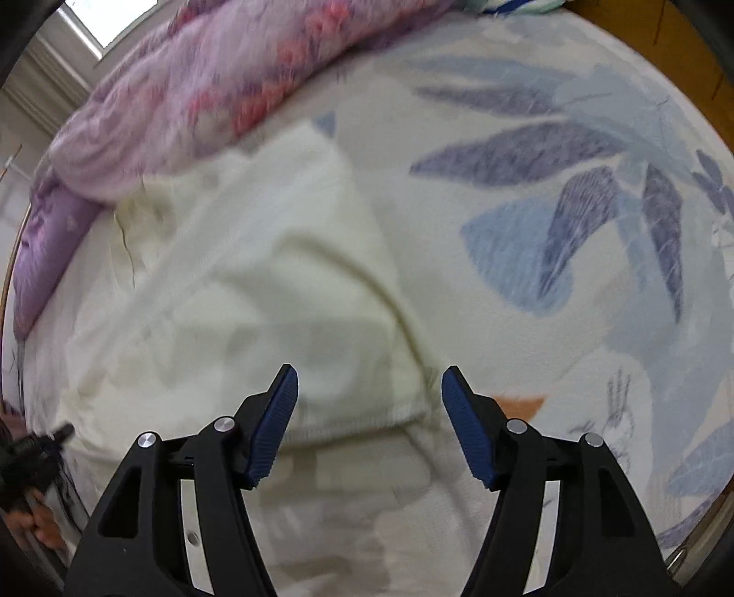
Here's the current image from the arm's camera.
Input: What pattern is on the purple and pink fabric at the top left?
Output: It has a pattern of pink flowers.
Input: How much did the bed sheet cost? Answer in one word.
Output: Unknown
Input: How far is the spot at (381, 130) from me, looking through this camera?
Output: 23.8cm
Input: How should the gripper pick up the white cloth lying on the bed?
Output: Pinch a loose edge and lift gently.
